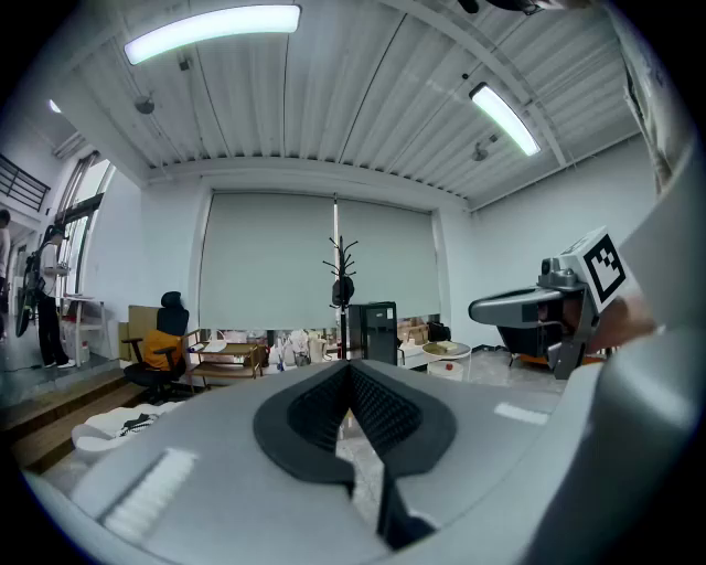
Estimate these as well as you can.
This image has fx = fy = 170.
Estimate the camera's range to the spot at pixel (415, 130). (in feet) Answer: 5.0
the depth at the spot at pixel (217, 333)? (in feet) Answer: 6.7
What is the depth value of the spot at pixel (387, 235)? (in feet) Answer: 8.4
